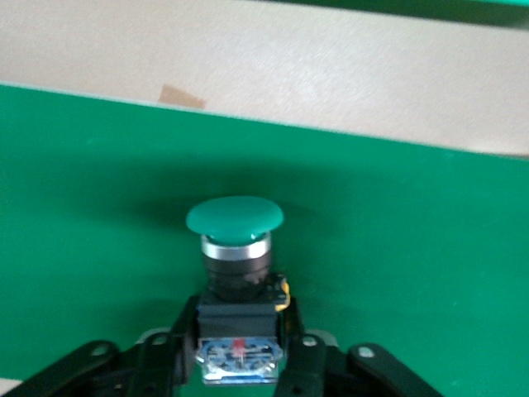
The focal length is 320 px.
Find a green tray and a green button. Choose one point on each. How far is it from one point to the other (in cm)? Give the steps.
Green tray: pixel (401, 243), depth: about 14.8 cm
Green button: pixel (235, 219), depth: about 12.9 cm
Offset in the image plane: about 7.6 cm
Depth offset = 14.8 - 12.9 = 1.9 cm
Distance = sqrt(offset in the image plane^2 + depth offset^2) = sqrt(7.6^2 + 1.9^2) = 7.8 cm
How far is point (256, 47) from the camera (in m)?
0.20
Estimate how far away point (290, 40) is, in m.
0.20
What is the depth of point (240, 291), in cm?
13.2
